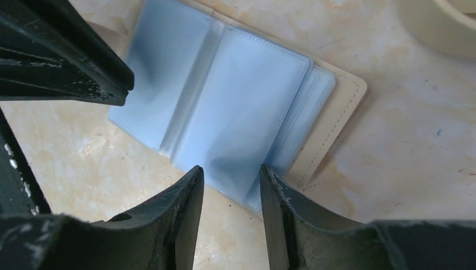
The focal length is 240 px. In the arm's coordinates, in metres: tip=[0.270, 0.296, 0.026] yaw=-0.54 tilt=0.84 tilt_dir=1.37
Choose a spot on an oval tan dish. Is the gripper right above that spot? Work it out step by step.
Oval tan dish: pixel (438, 21)
Where the gripper would land: (233, 168)
Offset right in the image ≈ 0.092 m
Offset up in the image ≈ 0.068 m
Image right, in the arm's axes = (cos(yaw), sin(yaw)) = (cos(-0.54), sin(-0.54)) = (0.858, -0.514)
Image up, in the arm's axes = (-sin(yaw), cos(yaw)) = (0.514, 0.858)
Move = offset right × image right + offset up × image up = 0.092 × (0.858, -0.514) + 0.068 × (0.514, 0.858) = (0.114, 0.011) m
New position = tip + move = (0.270, 0.296) + (0.114, 0.011) = (0.384, 0.307) m
Distance to move = √(0.114² + 0.011²) = 0.115 m
Lined up (within 0.02 m)? 0.115 ≥ 0.02, so no
